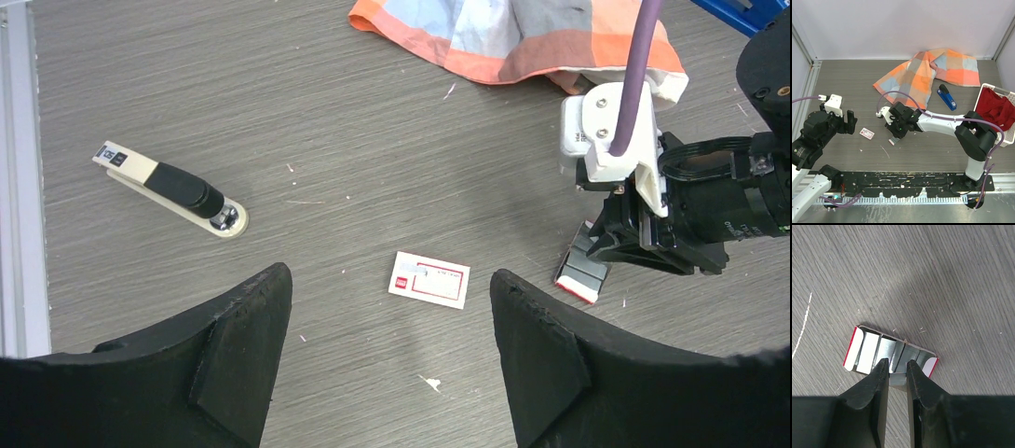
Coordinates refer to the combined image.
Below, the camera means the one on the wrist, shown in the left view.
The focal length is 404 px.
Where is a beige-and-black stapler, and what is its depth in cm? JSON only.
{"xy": [173, 189], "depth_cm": 32.6}
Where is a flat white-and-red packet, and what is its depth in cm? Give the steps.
Position in the image: (429, 279)
Endpoints: (391, 271), (467, 288)
Size in the image = √((467 - 391)² + (288 - 271)²) = 78 px
Physical size ≈ 6.9 cm
Depth = focal length × physical size / size in the image = 404 × 6.9 / 78 = 35.7 cm
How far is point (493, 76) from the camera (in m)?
0.41
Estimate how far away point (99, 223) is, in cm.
38.8
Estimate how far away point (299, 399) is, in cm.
34.6
